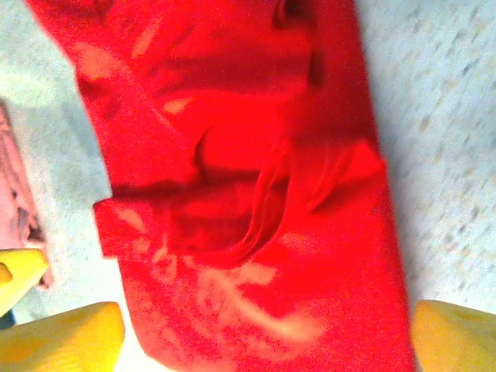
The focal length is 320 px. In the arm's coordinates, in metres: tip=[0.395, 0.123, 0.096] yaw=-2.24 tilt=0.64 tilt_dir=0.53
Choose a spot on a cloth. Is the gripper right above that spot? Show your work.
Cloth: pixel (234, 320)
Going straight down, the gripper lands at: (350, 243)
Gap right in the image ≈ -0.074 m
Gap up in the image ≈ -0.069 m
Image right, in the arm's axes = (cos(yaw), sin(yaw)) = (cos(-2.24), sin(-2.24)) = (-0.620, -0.784)
Image up, in the arm's axes = (-sin(yaw), cos(yaw)) = (0.784, -0.620)
Move = gap right × image right + gap up × image up = -0.074 × (-0.620, -0.784) + (-0.069) × (0.784, -0.620) = (-0.008, 0.101) m
Target = tip + move = (0.395, 0.123) + (-0.008, 0.101) = (0.387, 0.224) m
Length of the move = √((-0.008)² + 0.101²) = 0.101 m
Lined up (within 0.02 m)? 0.101 ≥ 0.02, so no
